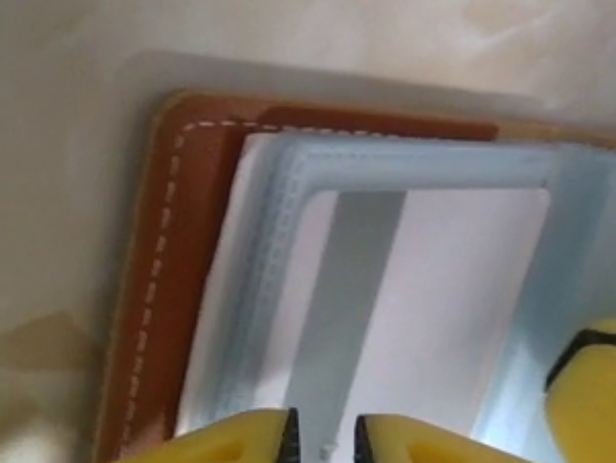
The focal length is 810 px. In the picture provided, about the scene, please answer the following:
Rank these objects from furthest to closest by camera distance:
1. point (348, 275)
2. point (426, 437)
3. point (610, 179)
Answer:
point (610, 179) > point (348, 275) > point (426, 437)

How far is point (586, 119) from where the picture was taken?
0.14 meters

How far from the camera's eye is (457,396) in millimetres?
138

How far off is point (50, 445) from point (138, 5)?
0.175 ft

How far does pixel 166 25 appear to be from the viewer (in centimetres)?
8.5

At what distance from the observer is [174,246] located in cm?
9.2

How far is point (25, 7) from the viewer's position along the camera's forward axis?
75 mm

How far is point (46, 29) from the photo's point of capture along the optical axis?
7.8 cm

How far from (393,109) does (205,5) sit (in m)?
0.04

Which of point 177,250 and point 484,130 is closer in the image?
point 177,250

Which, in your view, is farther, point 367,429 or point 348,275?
point 348,275

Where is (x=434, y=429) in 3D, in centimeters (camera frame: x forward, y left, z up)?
(8.6, -1.3, -2.0)

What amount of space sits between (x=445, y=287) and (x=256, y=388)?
0.114ft

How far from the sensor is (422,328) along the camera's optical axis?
0.404 feet

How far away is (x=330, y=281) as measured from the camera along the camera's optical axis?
4.15 inches

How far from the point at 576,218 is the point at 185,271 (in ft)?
0.25

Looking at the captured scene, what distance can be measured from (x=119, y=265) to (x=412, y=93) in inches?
1.87

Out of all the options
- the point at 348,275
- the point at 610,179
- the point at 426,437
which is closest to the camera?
the point at 426,437

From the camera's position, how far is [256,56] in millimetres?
94

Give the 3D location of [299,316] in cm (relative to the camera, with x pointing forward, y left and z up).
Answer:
(10.4, 0.1, -1.1)

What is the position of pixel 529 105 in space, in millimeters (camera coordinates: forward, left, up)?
(132, -37, 21)
